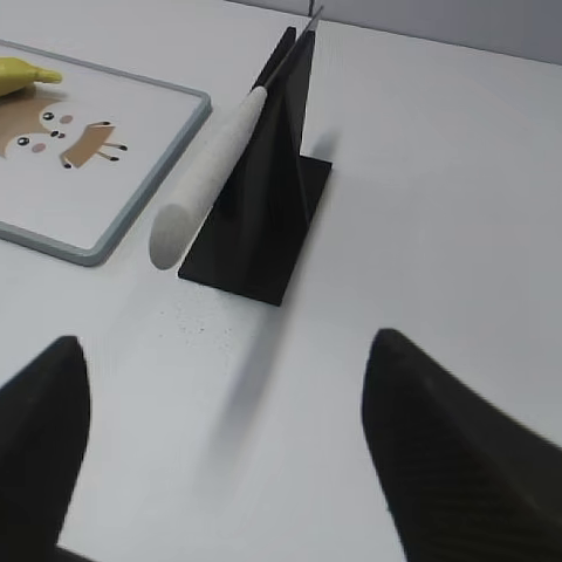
> What is the depth value of the holder at pixel (245, 252)? [inches] No need to be exact. Tell me briefly.
Estimated at 15 inches.
> On which side, left or right, of the fingers is the holder at pixel (245, 252)? Tell me briefly.
That's right.
> Along the approach vector, what's the offset from the TCP to the handle at pixel (179, 219)? [inches] No need to be exact. Tell me briefly.
Roughly 5 inches.
> Is the handle at pixel (179, 219) to your left, gripper-wise? Return a boolean.
True
